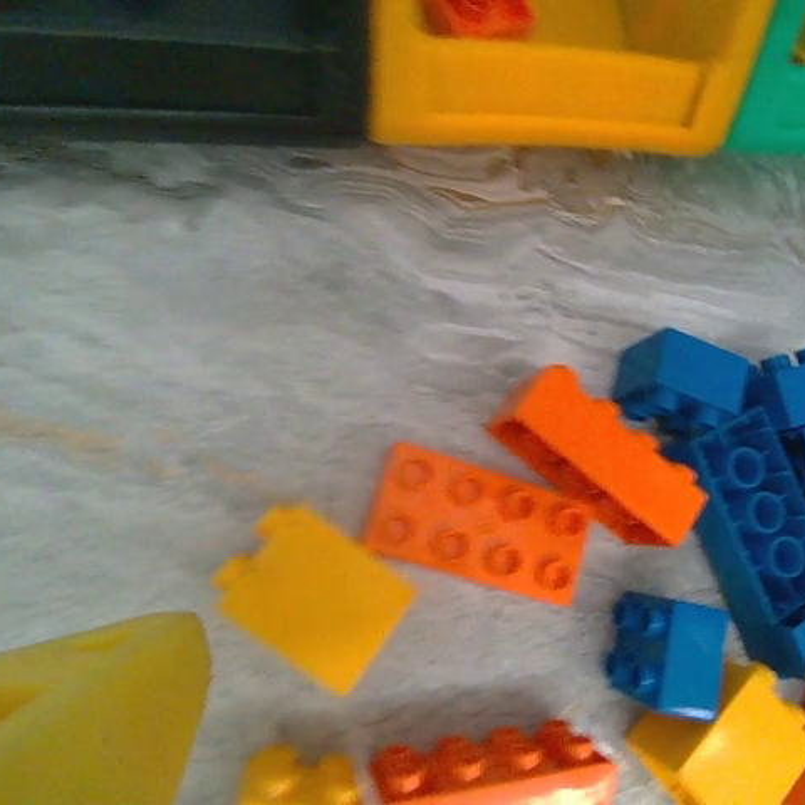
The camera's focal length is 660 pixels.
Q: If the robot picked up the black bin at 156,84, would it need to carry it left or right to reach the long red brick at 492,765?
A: right
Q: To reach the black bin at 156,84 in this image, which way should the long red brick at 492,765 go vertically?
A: up
